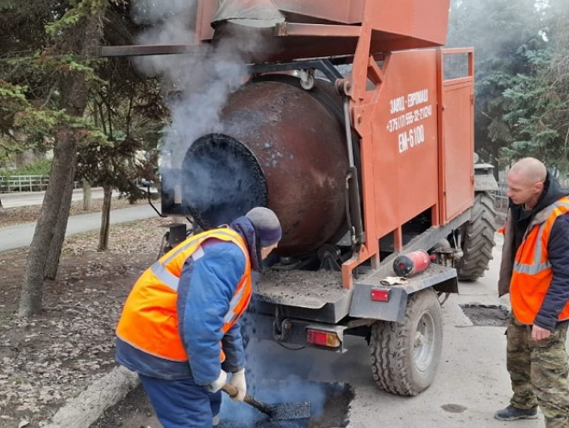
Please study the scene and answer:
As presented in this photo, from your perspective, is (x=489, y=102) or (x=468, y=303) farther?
(x=489, y=102)

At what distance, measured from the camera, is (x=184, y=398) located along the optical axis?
2737 mm

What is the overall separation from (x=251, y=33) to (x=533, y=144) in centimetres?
1252

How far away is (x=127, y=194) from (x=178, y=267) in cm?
544

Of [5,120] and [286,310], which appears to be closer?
[286,310]

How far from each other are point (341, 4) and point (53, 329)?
3750 mm

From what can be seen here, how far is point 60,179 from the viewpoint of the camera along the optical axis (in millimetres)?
5462

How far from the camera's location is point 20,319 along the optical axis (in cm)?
529

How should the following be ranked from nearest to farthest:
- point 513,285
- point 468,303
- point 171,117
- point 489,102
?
1. point 513,285
2. point 171,117
3. point 468,303
4. point 489,102

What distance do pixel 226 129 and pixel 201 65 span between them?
92cm

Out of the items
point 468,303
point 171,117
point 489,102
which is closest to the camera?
point 171,117

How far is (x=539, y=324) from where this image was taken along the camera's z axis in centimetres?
332

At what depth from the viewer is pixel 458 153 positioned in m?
5.89

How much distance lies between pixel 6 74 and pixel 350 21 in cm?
311

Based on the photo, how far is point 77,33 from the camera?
17.2 feet

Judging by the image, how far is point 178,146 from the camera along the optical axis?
4.60 metres

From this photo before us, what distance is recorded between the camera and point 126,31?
5.89m

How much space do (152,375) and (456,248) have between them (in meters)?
4.85

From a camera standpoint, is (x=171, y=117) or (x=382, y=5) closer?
(x=382, y=5)

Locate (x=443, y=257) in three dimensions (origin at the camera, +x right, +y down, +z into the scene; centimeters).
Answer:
(159, 43, 561)

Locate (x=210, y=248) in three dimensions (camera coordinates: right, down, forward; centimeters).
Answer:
(-34, 16, 257)

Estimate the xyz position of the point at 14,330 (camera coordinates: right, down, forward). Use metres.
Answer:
(-2.39, 1.03, 4.99)

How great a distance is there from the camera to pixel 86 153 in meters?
7.06
